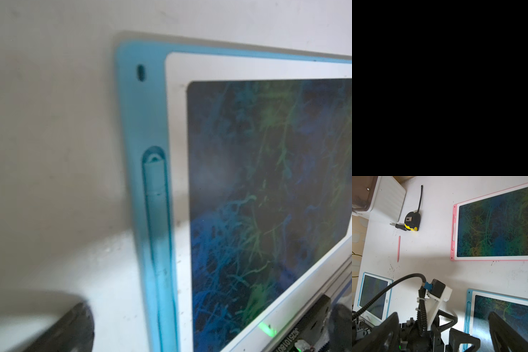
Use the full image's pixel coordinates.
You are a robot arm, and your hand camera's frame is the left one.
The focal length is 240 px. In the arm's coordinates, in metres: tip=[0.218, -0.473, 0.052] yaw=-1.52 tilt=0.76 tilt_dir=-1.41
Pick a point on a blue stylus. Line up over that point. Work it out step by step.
Blue stylus: at (157, 209)
Where the gripper would land: (170, 275)
Error right in the image ≈ -0.003 m
Error up in the image ≈ 0.035 m
Image right, in the arm's axes = (cos(yaw), sin(yaw)) = (cos(-1.52), sin(-1.52)) = (0.051, -0.999)
Image up, in the arm's axes = (-sin(yaw), cos(yaw)) = (0.999, 0.051)
Move = error right × image right + error up × image up = -0.003 × (0.051, -0.999) + 0.035 × (0.999, 0.051) = (0.035, 0.005) m
Target = tip + move = (0.218, -0.473) + (0.035, 0.005) = (0.253, -0.468) m
Length of the move = √(0.035² + 0.005²) = 0.035 m
Lined up to begin with (within 0.02 m)? 0.035 ≥ 0.02, so no
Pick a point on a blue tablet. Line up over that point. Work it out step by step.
Blue tablet: at (142, 116)
Where the gripper would land: (170, 275)
Error right in the image ≈ -0.005 m
Error up in the image ≈ 0.070 m
Image right, in the arm's axes = (cos(yaw), sin(yaw)) = (cos(-1.52), sin(-1.52)) = (0.051, -0.999)
Image up, in the arm's axes = (-sin(yaw), cos(yaw)) = (0.999, 0.051)
Move = error right × image right + error up × image up = -0.005 × (0.051, -0.999) + 0.070 × (0.999, 0.051) = (0.070, 0.009) m
Target = tip + move = (0.218, -0.473) + (0.070, 0.009) = (0.288, -0.464) m
Length of the move = √(0.070² + 0.009²) = 0.071 m
Lined up to begin with (within 0.02 m)? 0.071 ≥ 0.02, so no
